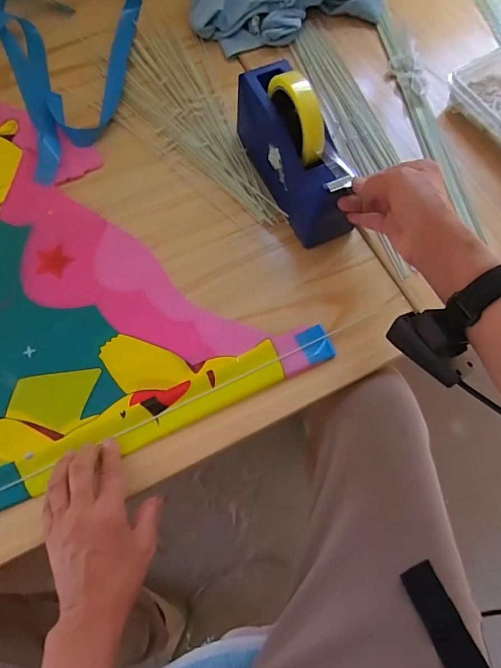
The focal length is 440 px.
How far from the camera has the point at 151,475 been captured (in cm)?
44.5

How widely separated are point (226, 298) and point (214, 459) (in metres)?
0.530

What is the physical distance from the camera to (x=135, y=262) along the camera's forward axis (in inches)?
20.98

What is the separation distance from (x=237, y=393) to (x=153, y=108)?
1.362 ft

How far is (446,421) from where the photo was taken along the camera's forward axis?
38.69 inches

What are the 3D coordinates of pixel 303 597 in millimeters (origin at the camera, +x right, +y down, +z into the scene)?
(50, 247, 414)

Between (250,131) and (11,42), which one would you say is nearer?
(250,131)

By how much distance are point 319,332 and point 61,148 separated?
41.3cm

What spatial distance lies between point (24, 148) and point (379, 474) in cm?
59.7

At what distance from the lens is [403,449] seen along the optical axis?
1.526ft

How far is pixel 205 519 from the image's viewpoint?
908 millimetres

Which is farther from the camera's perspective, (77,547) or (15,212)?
(15,212)

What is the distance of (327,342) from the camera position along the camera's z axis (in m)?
0.496

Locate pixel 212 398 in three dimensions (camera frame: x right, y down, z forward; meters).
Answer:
(-0.041, 0.069, 0.477)

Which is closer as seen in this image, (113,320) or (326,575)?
(326,575)

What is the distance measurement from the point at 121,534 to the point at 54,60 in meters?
0.653

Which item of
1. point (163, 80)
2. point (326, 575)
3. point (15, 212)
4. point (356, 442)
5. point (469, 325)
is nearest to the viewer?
point (469, 325)

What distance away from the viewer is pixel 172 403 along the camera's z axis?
473mm

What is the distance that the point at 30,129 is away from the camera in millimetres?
599

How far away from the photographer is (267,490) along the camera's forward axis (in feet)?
3.103

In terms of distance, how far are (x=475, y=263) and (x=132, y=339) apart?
1.159ft

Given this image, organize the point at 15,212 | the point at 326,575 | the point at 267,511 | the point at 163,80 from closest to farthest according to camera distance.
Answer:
1. the point at 326,575
2. the point at 15,212
3. the point at 163,80
4. the point at 267,511

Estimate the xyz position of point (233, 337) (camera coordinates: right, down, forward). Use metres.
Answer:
(-0.019, 0.003, 0.500)
